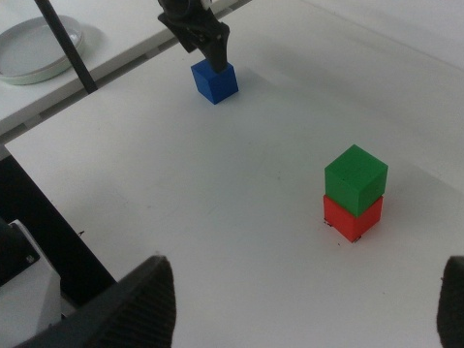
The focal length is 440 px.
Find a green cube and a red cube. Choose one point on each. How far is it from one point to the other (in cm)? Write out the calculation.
Green cube: pixel (356, 172), depth ≈ 46.4 cm
Red cube: pixel (353, 226), depth ≈ 50.5 cm
Offset in the image plane ≈ 6.2 cm
Depth offset = 50.5 - 46.4 = 4.1 cm
Total distance = √(offset in the image plane² + depth offset²) = √(6.2² + 4.1²) = 7.4 cm
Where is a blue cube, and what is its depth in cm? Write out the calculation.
Position in the image: (217, 85)
Edge pixels: (198, 88), (233, 70)
Span in pixels = √((233 - 198)² + (88 - 70)²) = 39 px
Real span ≈ 6.5 cm
Distance = focal length × real span / span in pixels = 440 × 6.5 / 39 = 73.3 cm
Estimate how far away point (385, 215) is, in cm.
55.1
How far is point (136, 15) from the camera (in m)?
0.874
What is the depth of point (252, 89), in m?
0.719
